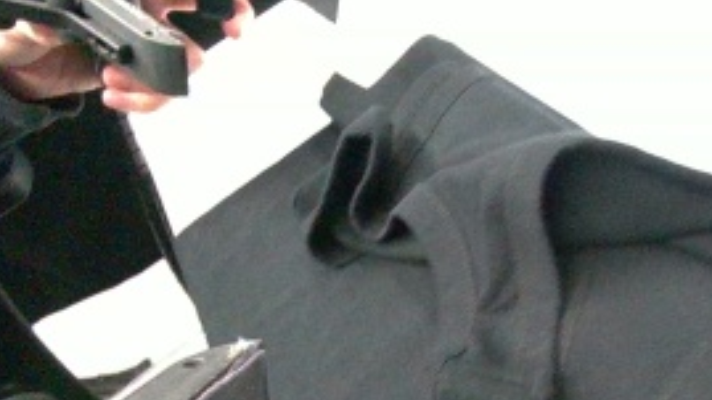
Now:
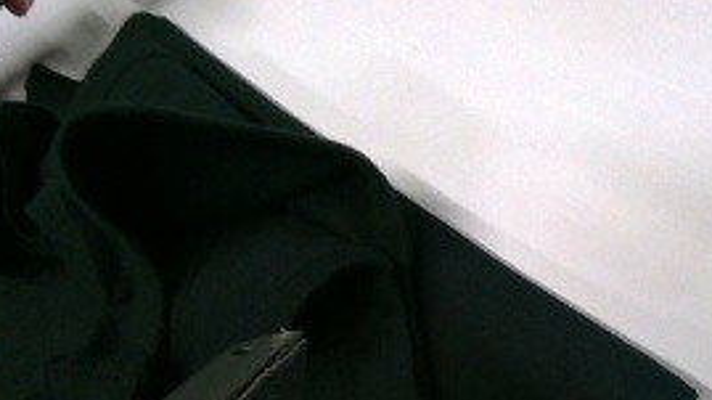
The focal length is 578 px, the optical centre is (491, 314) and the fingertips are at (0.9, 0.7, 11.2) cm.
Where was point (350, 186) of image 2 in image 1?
out of view
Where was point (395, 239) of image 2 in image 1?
out of view
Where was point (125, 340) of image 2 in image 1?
[512, 349]
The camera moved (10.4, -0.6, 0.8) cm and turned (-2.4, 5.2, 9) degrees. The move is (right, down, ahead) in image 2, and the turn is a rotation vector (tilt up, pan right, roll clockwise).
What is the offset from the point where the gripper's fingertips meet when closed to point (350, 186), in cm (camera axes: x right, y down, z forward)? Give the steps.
In image 1: out of view, so can't triangulate
Depth ≈ 17.7 cm
Right of the camera = (x - centre x) * depth / focal length = (350 - 491) * 17.7 / 578 = -4.3 cm
Down from the camera = (y - centre y) * depth / focal length = (186 - 314) * 17.7 / 578 = -3.9 cm
Offset = (right, down, depth) - fingertips = (-4.3, -3.9, 17.7) - (0.9, 0.7, 11.2) = (-5.2, -4.6, 6.5) cm
Would closing now pinch that exact spot? no
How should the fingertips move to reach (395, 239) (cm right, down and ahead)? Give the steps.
In image 1: out of view, so can't triangulate
Depth ≈ 16.8 cm
Right of the camera = (x - centre x) * depth / focal length = (395 - 491) * 16.8 / 578 = -2.8 cm
Down from the camera = (y - centre y) * depth / focal length = (239 - 314) * 16.8 / 578 = -2.2 cm
Offset = (right, down, depth) - fingertips = (-2.8, -2.2, 16.8) - (0.9, 0.7, 11.2) = (-3.7, -2.9, 5.6) cm
Would closing now pinch that exact spot? no
